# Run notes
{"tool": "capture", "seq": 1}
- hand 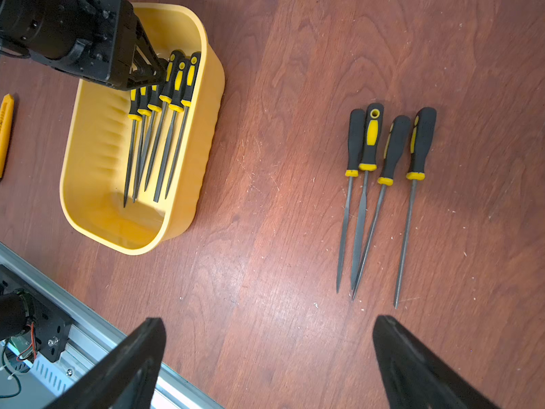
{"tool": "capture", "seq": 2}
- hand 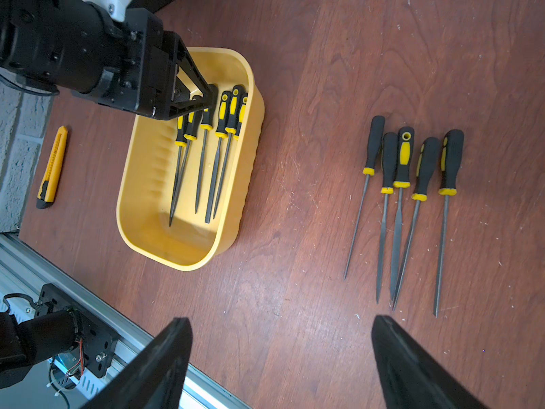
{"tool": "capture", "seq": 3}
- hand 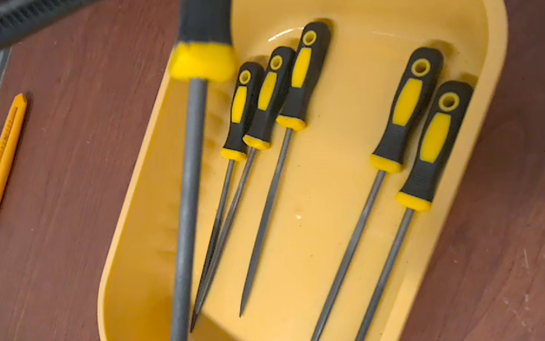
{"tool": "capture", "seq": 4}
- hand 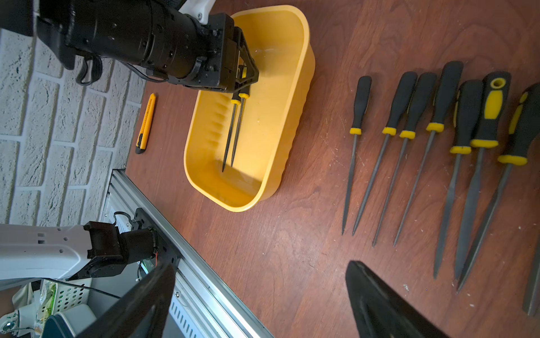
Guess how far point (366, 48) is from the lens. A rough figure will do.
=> Depth: 228 millimetres.
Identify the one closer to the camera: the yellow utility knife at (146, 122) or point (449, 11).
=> Point (449, 11) is closest.
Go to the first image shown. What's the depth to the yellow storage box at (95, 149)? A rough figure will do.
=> Around 296 millimetres.
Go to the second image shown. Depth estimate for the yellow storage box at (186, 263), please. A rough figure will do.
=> It's roughly 270 millimetres from the lens.
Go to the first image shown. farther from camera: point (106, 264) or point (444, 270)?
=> It would be point (106, 264).
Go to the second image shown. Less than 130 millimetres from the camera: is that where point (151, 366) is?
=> yes
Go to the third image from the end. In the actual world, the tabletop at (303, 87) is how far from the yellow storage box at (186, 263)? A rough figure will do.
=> About 248 millimetres.
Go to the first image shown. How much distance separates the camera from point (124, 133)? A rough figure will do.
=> Roughly 319 millimetres from the viewpoint.
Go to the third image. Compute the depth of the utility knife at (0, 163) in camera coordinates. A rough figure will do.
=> Looks like 433 millimetres.
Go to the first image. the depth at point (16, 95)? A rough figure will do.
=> It's roughly 405 millimetres from the lens.
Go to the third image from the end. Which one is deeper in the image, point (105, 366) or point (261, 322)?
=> point (105, 366)
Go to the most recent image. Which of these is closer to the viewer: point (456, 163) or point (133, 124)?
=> That's point (456, 163).
